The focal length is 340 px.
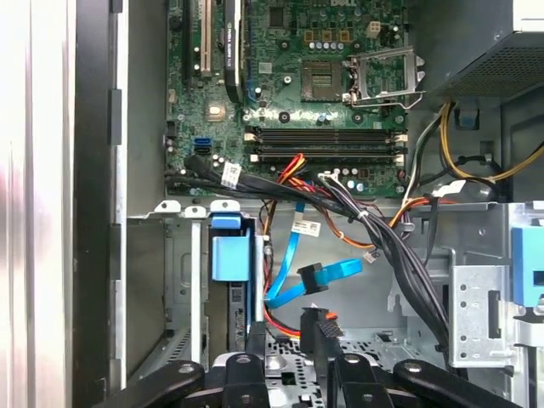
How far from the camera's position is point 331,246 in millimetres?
360

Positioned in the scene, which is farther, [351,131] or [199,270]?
[351,131]

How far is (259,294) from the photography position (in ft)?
0.695

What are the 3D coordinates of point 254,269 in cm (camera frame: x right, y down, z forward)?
(-1.0, 3.8, 21.2)

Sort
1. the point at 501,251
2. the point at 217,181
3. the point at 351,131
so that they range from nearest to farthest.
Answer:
the point at 501,251 < the point at 217,181 < the point at 351,131

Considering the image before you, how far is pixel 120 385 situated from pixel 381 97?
31.7 centimetres

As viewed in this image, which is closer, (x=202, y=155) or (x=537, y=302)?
(x=537, y=302)

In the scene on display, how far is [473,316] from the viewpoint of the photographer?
0.652 ft

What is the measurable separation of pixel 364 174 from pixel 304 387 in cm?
20.0

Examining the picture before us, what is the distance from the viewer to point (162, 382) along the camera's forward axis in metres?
0.098

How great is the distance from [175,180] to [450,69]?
0.826ft

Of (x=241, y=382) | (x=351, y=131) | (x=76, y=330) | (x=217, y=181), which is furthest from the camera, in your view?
(x=351, y=131)

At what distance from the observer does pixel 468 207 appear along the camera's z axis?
9.05 inches

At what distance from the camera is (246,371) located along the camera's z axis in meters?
0.105

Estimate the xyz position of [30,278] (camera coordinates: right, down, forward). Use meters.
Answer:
(-0.257, 0.076, 0.357)

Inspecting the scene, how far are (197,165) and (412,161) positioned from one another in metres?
0.219

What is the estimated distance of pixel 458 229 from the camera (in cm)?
25.1

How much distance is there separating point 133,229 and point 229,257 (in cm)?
10.8

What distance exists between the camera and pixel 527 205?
199 mm

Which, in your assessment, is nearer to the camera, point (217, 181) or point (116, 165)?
point (116, 165)

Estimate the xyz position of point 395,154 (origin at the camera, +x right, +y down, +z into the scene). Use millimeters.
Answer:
(123, -52, 329)

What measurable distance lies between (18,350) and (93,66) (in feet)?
1.093

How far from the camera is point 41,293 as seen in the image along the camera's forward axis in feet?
1.172
